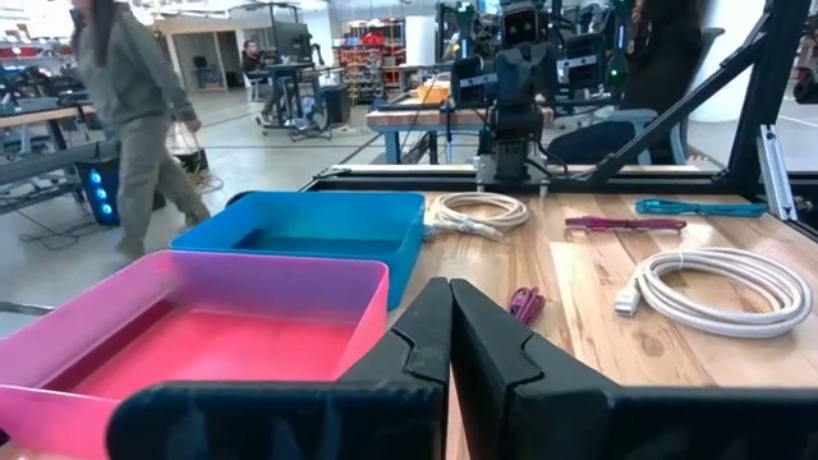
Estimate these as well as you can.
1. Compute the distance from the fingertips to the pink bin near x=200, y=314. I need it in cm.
around 37.6 centimeters
